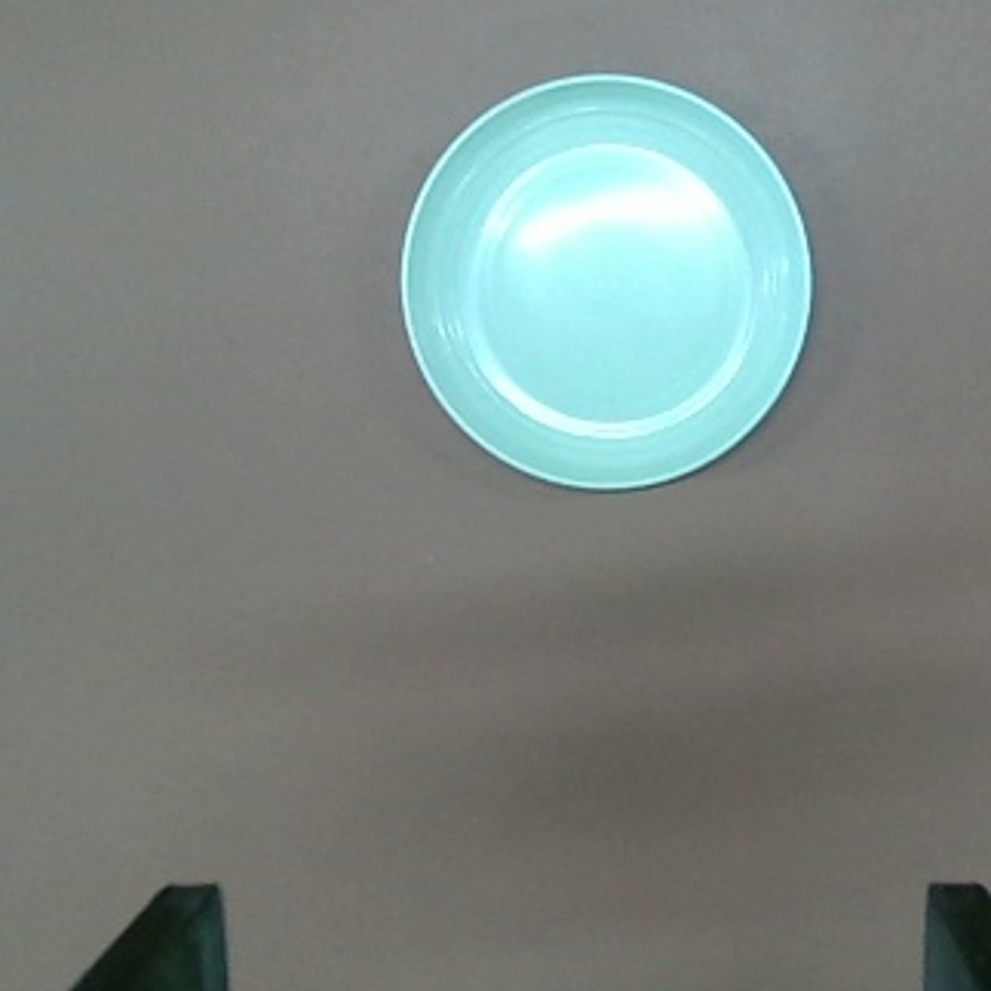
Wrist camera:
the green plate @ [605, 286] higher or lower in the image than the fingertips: higher
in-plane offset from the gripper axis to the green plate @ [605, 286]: 1.4 centimetres to the left / 11.0 centimetres up
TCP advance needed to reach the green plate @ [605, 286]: 43.2 centimetres
